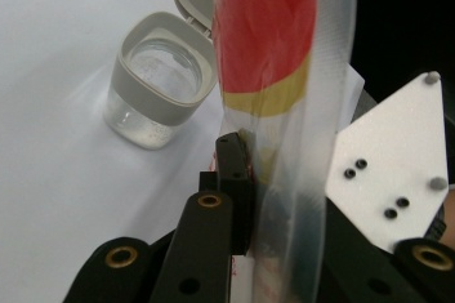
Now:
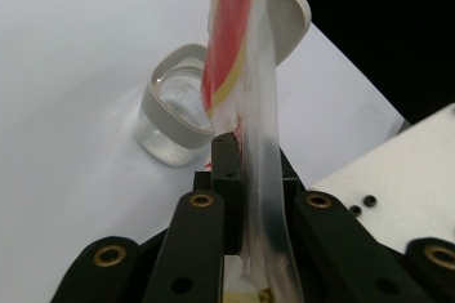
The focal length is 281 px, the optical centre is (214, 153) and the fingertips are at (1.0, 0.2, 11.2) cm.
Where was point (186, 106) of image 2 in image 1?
[157, 84]
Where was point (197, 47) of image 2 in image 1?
[166, 15]
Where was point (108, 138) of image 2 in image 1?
[77, 126]
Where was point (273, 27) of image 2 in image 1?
out of view
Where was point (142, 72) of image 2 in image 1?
[104, 52]
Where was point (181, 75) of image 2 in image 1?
[149, 49]
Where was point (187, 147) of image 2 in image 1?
[167, 125]
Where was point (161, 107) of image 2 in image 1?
[137, 83]
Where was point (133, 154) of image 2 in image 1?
[106, 140]
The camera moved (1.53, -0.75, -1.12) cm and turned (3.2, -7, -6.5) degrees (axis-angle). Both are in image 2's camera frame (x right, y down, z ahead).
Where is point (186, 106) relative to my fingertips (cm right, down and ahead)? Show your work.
In image 1: (157, 84)
Lens distortion: small
Without the rotation = (157, 84) rotated by (-3.2, 7, 6.5) degrees = (199, 97)
Shift in x = 199 - 186 = 13 px
Pixels from centre = 199 - 214 = -15 px
Depth = (focal length * move right - pixels from centre * move ahead) / shift = (281 * 1.53 - (-15) * (-1.12)) / 13 = (429.93 - 16.8) / 13 = 413.13 / 13 = 31.8 cm
Right of the camera = (x - centre x) * depth / focal length = (186 - 214) * 31.8 / 281 = -3.2 cm
Down from the camera = (y - centre y) * depth / focal length = (106 - 153) * 31.8 / 281 = -5.3 cm
From the fingertips = (right, down, depth) - fingertips = (-3.2, -5.3, 31.8) - (1.0, 0.2, 11.2) = (-4.2, -5.5, 20.6) cm
Between the fingers? no
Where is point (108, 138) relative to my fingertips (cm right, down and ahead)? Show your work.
In image 1: (77, 126)
Lens distortion: small, but there's too little parallax to triangulate reliably
Depth by eye: about 29.0 cm
Right of the camera = (x - centre x) * depth / focal length = (108 - 214) * 29.0 / 281 = -10.9 cm
Down from the camera = (y - centre y) * depth / focal length = (138 - 153) * 29.0 / 281 = -1.5 cm
From the fingertips = (right, down, depth) - fingertips = (-10.9, -1.5, 29.0) - (1.0, 0.2, 11.2) = (-11.9, -1.7, 17.8) cm
Between the fingers? no
